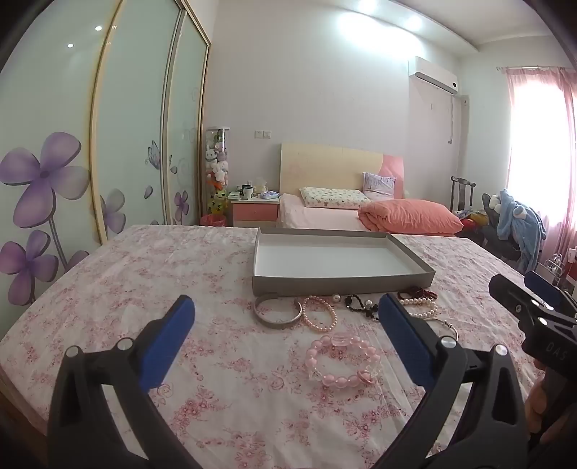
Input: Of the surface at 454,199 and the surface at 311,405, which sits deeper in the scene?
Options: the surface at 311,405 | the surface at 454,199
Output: the surface at 454,199
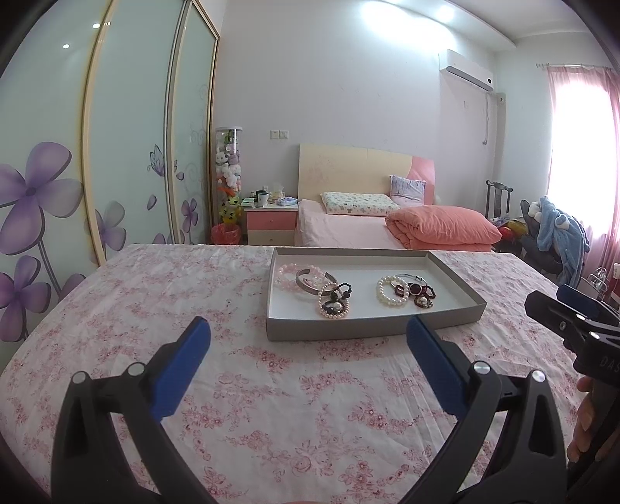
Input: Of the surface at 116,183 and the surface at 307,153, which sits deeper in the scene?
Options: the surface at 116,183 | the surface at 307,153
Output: the surface at 307,153
